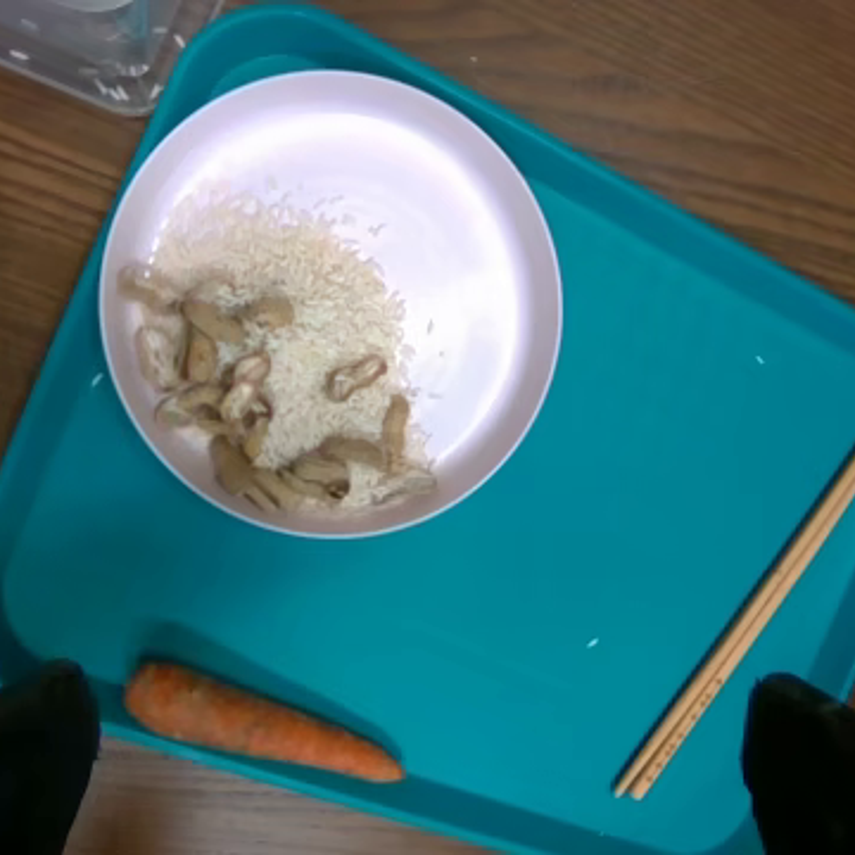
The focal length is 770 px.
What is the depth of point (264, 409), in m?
0.307
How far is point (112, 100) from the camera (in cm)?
30.2
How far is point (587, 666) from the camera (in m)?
0.374
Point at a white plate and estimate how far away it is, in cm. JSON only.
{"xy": [312, 138], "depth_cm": 31.3}
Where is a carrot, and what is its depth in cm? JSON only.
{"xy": [186, 704], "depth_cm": 30.5}
